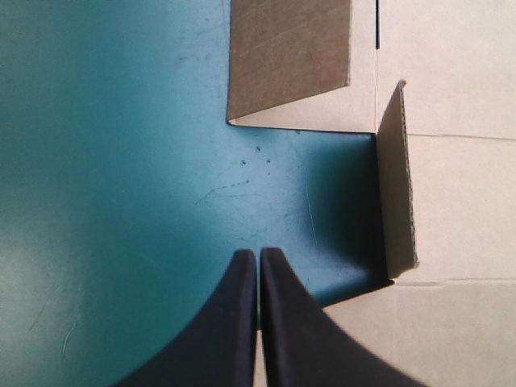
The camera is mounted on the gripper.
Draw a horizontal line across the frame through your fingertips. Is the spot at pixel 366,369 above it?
No

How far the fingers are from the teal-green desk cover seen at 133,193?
~155 mm

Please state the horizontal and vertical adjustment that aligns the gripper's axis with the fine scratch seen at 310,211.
Right 38 mm, down 47 mm

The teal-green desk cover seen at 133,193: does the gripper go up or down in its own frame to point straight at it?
Down

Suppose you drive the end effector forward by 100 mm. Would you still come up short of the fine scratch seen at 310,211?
Yes

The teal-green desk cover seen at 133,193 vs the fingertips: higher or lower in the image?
Higher

